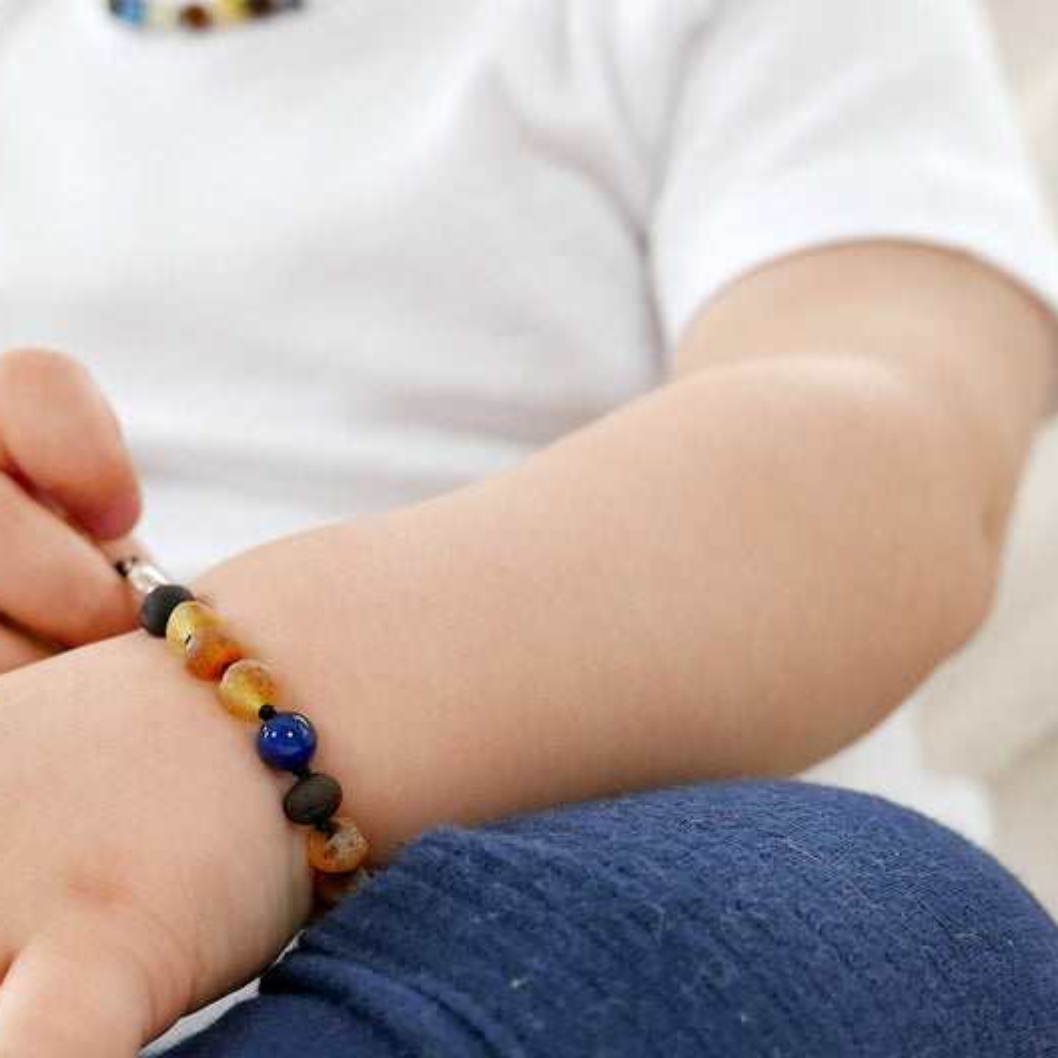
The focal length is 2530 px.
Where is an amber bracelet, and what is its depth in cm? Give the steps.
Pixel: (275, 726)
Edge pixels: (139, 558), (363, 882)
Span in pixels = sqrt((363 - 139)**2 + (882 - 558)**2) = 394 px
Physical span ~ 4.2 cm
Depth = focal length * physical span / span in pixels = 2530 * 4.2 / 394 = 27.0 cm
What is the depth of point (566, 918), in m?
0.251
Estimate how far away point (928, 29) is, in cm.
36.3
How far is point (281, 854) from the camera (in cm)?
26.9
